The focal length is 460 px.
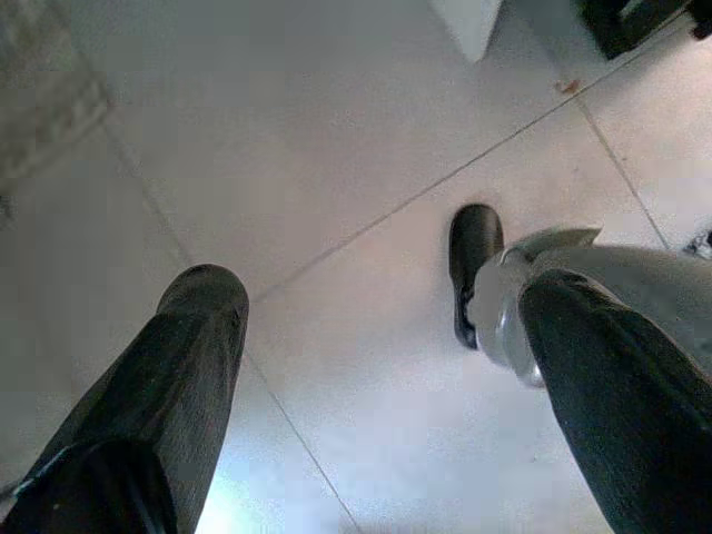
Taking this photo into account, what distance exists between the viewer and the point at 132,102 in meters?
0.659

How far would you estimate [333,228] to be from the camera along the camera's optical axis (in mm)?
625

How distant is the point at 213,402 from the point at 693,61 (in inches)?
26.49

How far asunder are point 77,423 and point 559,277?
8.8 cm

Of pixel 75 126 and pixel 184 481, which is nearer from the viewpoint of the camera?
pixel 184 481

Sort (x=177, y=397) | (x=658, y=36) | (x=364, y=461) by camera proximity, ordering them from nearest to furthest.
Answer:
(x=177, y=397), (x=658, y=36), (x=364, y=461)

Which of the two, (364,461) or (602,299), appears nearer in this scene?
(602,299)

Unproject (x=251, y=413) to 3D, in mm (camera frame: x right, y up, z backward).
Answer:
(-165, -222, -684)

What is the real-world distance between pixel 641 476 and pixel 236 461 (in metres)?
0.728

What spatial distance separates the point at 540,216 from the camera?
583 mm

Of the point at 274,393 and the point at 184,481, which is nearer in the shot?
the point at 184,481

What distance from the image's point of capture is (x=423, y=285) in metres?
0.612

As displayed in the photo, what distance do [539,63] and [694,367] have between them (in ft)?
1.937

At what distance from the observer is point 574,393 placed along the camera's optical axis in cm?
8.2

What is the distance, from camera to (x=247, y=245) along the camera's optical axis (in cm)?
65.1

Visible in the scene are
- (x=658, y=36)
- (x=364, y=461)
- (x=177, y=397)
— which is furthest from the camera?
(x=364, y=461)

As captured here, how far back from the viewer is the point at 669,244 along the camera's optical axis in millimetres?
562

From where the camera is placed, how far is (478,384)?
24.08 inches

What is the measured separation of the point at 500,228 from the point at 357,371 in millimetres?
276

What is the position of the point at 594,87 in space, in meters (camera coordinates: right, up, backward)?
(0.289, 0.222, -0.554)

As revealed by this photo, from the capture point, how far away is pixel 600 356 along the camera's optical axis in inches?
2.87

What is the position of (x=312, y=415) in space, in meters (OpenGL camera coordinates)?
(-0.071, -0.218, -0.663)

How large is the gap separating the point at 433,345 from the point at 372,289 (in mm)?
113
